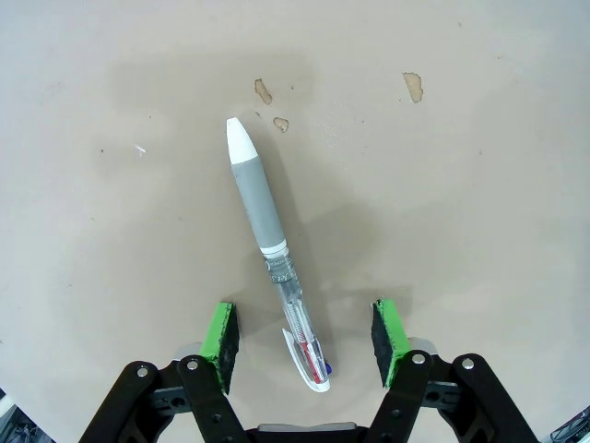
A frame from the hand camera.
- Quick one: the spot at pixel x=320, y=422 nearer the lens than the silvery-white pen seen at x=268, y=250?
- No.
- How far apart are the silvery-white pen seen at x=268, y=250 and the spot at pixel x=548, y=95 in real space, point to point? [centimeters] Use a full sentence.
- A string stretched from the silvery-white pen seen at x=268, y=250 to the spot at pixel x=548, y=95 would measure 14.9cm.
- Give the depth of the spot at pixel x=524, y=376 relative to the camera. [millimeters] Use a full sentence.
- The z-distance from the camera to the spot at pixel x=524, y=376 is 186mm.
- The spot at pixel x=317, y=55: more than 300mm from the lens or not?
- No.
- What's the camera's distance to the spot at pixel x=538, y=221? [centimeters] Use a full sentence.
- Measured from the camera, the spot at pixel x=538, y=221 is 14.0cm away.
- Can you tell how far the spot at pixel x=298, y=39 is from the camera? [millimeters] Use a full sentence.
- The distance between the lens and the spot at pixel x=298, y=39 is 109mm.
